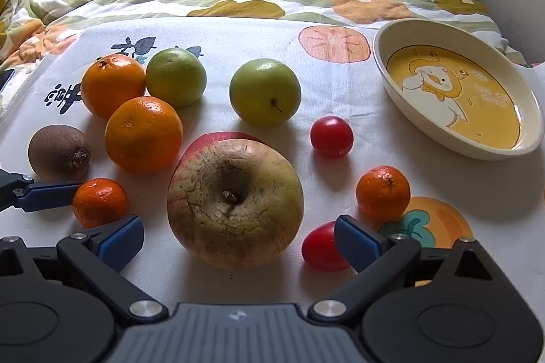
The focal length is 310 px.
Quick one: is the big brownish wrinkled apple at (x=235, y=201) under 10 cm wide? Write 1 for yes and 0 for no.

1

